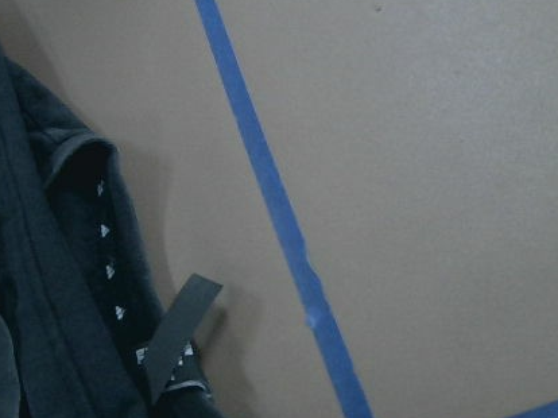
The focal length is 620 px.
Q: From this vantage point, how far off is the point at (39, 206)? (in centimetres) No need to be exact. Just the number.
A: 28
Q: So is the point at (157, 12) further from the camera than 50 cm, would you say?
A: No.
Q: Straight-line distance, the point at (117, 227) to the point at (157, 12)? (in centimetres) No need to be exact. Just the number.
A: 12
Q: Report the point-to-point distance between the point at (209, 8) and the point at (266, 326). (in centimetres) No need to be exact. Just the number.
A: 17
Q: Depth to the point at (209, 8), please. (in centimetres) No need to be exact. Just the number.
A: 32
